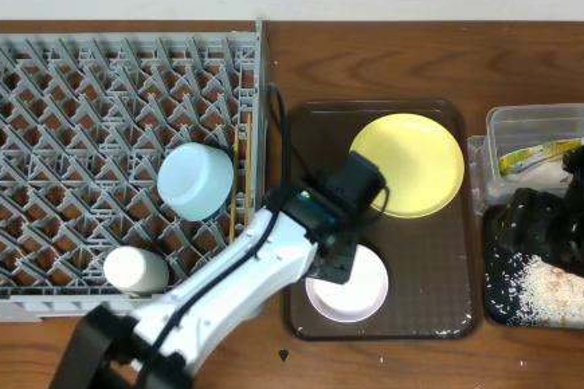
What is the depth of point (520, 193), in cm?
65.8
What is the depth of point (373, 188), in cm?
65.7
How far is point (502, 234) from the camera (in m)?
0.660
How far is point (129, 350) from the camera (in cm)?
46.4
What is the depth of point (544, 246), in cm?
63.9
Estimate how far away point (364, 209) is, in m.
0.662
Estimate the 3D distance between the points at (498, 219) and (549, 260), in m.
0.099
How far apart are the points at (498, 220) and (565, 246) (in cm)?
12.0
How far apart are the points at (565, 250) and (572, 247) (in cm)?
1.3
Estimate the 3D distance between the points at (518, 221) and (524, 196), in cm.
2.8
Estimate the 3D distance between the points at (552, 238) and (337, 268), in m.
0.247
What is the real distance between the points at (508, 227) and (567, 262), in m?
0.069
